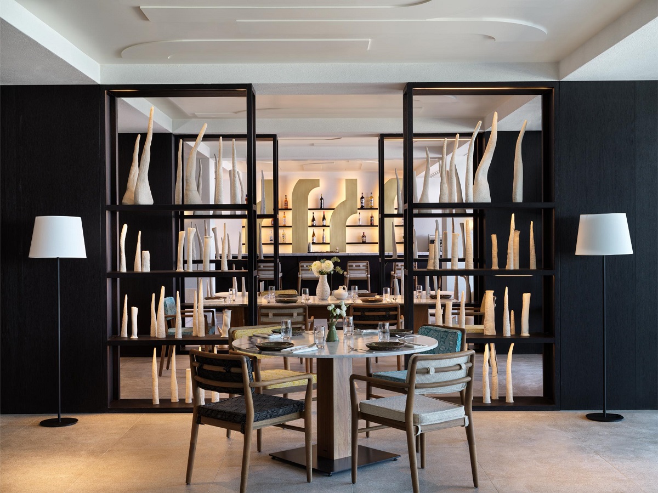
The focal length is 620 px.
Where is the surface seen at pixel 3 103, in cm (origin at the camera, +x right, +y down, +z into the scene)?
(-287, -126, 548)

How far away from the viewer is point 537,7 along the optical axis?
436 cm

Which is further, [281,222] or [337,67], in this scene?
[281,222]

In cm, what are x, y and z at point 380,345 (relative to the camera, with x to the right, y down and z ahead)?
(32, 62, 388)

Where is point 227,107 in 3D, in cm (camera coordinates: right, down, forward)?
(-129, -176, 788)

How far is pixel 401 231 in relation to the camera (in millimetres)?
14859

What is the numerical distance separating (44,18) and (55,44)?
10.4 inches

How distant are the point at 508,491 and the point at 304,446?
1.50m

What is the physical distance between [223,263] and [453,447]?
300cm

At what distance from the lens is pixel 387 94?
637cm

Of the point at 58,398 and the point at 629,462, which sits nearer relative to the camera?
the point at 629,462

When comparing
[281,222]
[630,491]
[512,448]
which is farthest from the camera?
[281,222]

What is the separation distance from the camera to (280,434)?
4.87 m

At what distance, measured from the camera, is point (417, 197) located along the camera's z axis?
1044 centimetres

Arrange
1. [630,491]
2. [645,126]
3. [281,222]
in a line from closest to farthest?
[630,491], [645,126], [281,222]

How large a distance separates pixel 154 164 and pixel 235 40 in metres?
3.88

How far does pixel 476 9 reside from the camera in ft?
14.4

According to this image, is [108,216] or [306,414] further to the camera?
[108,216]

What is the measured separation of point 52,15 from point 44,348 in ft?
9.25

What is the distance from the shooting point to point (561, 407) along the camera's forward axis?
557cm

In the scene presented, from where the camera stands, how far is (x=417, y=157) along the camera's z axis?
41.6ft

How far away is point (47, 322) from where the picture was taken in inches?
216

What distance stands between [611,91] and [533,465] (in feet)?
11.2
